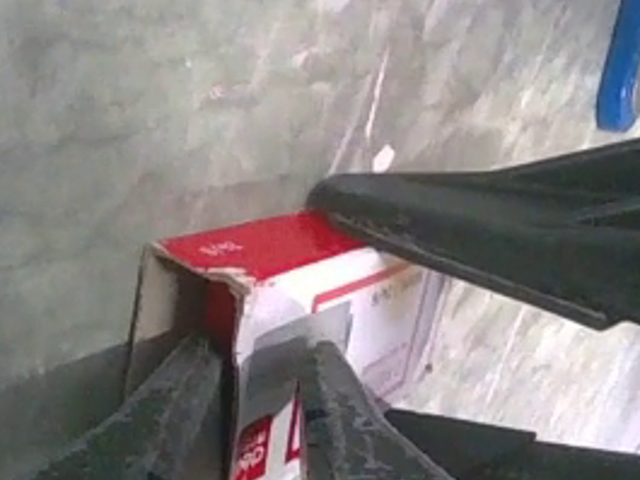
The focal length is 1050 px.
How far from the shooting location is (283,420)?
0.516 ft

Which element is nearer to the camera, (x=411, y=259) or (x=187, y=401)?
(x=187, y=401)

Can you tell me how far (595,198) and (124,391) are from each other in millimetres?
80

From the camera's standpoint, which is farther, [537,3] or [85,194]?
[537,3]

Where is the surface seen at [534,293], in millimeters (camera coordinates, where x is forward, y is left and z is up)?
(151, -31, -8)

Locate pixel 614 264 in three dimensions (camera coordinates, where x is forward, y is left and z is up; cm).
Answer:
(14.2, -4.0, -0.3)

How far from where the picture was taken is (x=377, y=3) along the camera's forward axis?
17.3cm

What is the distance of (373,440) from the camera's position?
0.336 feet

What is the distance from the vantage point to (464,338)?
277 mm

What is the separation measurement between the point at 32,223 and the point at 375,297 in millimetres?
69

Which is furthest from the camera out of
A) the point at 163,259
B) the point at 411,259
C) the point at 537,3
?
the point at 537,3

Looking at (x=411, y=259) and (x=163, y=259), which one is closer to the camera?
(x=163, y=259)

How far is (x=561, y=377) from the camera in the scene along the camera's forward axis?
0.404 metres

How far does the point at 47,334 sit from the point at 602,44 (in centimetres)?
22.0

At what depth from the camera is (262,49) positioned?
147 millimetres

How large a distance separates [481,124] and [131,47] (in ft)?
0.420

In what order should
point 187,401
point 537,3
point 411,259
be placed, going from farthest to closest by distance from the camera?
1. point 537,3
2. point 411,259
3. point 187,401

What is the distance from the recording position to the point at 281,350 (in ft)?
0.490

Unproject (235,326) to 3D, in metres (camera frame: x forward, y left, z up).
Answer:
(0.139, 0.011, -0.011)

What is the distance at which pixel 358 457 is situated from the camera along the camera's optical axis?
0.319 ft

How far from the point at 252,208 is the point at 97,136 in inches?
1.61

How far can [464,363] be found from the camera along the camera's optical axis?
28.4cm

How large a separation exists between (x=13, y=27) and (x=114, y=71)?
0.018m
